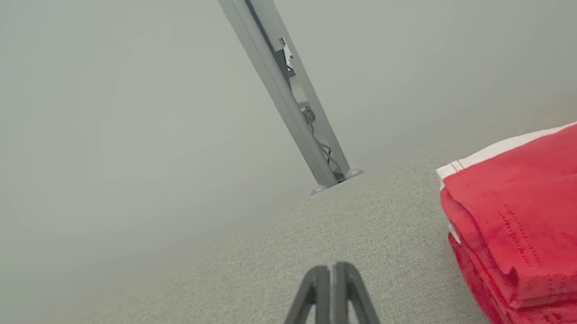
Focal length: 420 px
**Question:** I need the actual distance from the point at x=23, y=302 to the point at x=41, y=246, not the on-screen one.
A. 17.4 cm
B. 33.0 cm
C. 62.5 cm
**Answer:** A

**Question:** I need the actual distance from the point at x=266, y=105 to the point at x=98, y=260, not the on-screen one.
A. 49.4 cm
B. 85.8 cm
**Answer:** A

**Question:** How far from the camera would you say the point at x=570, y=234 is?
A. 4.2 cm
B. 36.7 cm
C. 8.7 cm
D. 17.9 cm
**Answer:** D

